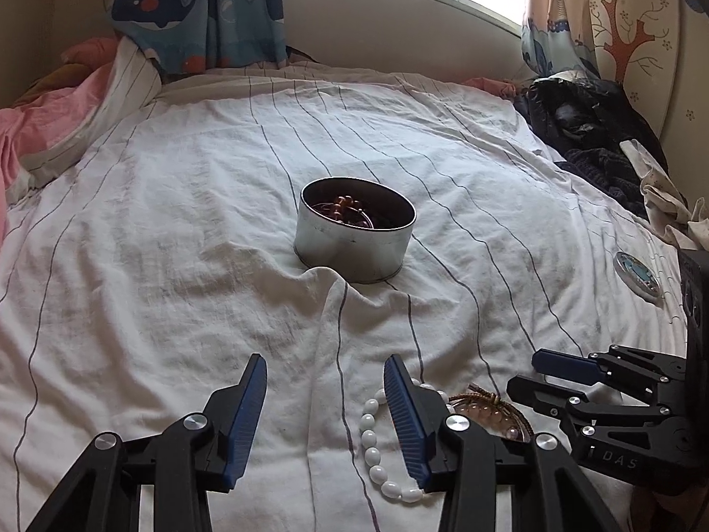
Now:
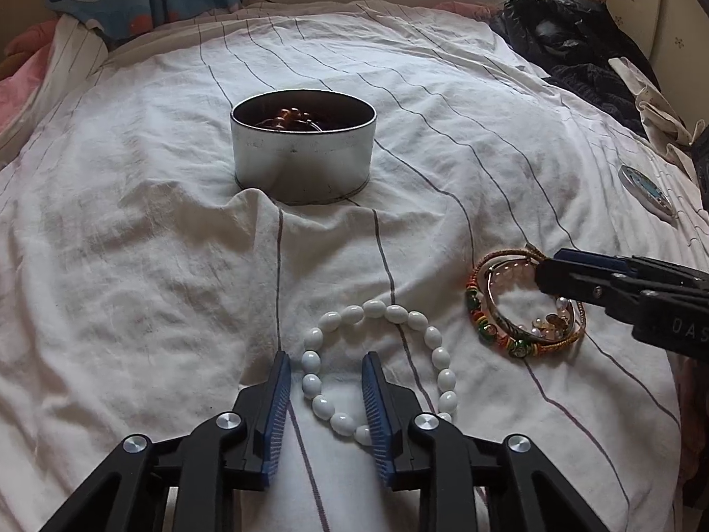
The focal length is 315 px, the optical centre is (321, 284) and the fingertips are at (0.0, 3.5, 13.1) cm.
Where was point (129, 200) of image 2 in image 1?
[211, 255]
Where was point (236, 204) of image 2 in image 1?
[309, 277]
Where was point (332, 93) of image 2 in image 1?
[378, 185]
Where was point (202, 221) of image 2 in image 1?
[280, 287]
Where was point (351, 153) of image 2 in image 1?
[395, 247]
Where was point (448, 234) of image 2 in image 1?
[462, 319]
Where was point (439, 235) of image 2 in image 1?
[455, 319]
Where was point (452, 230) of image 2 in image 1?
[465, 315]
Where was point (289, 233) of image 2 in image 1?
[349, 304]
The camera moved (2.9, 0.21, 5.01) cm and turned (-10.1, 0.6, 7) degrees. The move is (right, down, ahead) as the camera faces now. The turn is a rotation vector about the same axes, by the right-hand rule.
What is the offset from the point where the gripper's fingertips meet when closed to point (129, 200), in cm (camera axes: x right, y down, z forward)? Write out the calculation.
Same point in image 1: (211, 255)
Lens distortion: too large to triangulate
Depth ≈ 15.8 cm
Right of the camera ≈ -11.5 cm
Down from the camera ≈ -5.0 cm
From the fingertips = (right, down, depth) - fingertips = (-11.5, -5.0, 15.8) - (0.0, 3.5, 13.1) = (-11.5, -8.5, 2.7) cm
Between the fingers? no
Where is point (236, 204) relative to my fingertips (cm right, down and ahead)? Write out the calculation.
Same point in image 1: (309, 277)
Lens distortion: small
With the camera's turn undone = (309, 277) rotated by (10.1, -0.6, -7) degrees = (301, 223)
Shift in x = 301 - 236 = 65 px
Pixels from centre = 301 - 321 = -20 px
Depth = (focal length · move right - pixels from centre · move ahead) / shift = (315 · 2.9 - (-20) · 5.01) / 65 = (913.5 - (-100.2)) / 65 = 1013.7 / 65 = 15.6 cm
Right of the camera ≈ -4.4 cm
Down from the camera ≈ -4.1 cm
From the fingertips = (right, down, depth) - fingertips = (-4.4, -4.1, 15.6) - (0.0, 3.5, 13.1) = (-4.4, -7.6, 2.5) cm
Between the fingers? no
